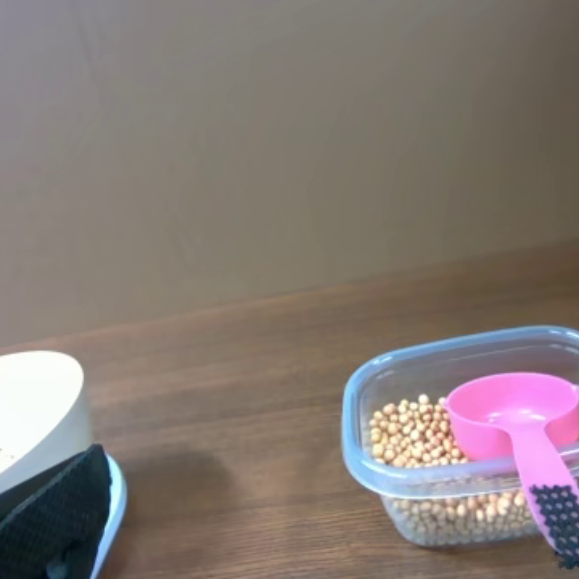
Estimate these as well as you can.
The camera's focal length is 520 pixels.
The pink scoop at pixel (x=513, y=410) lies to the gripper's right.
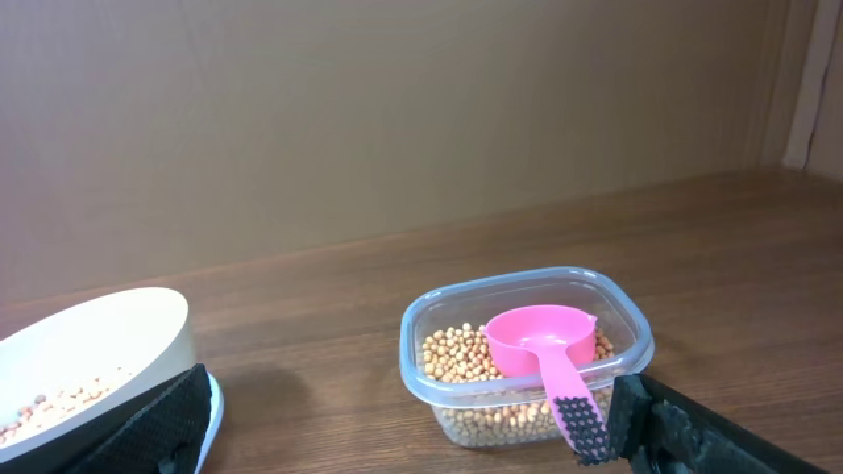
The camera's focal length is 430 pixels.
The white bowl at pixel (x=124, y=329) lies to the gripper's left.
